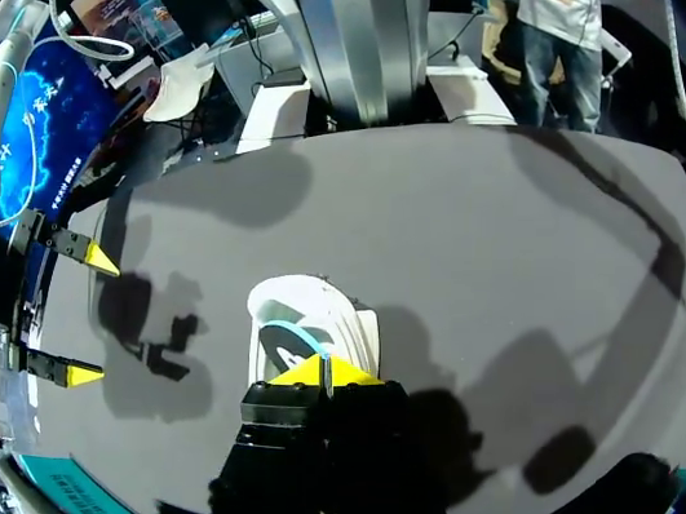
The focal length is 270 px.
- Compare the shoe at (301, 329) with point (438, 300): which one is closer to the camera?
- The shoe at (301, 329)
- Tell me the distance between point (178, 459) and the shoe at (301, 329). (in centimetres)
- 28.1 centimetres
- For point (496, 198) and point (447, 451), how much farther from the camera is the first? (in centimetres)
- 9.0 centimetres
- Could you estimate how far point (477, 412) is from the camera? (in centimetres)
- 19.7 centimetres
